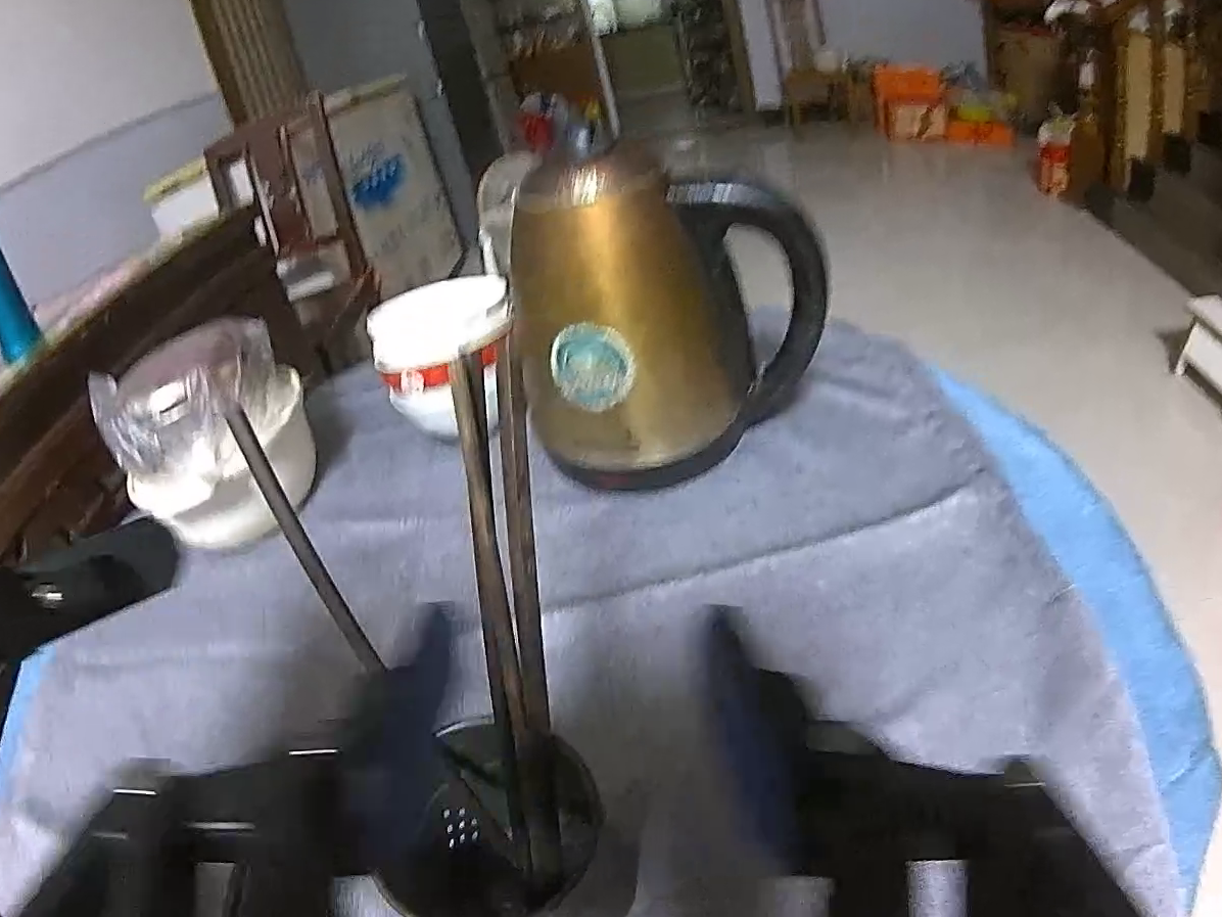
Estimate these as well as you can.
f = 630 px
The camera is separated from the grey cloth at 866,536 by 34.7 cm.
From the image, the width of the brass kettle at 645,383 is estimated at 19.7 cm.
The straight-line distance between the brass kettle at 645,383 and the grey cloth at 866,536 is 16.4 cm.
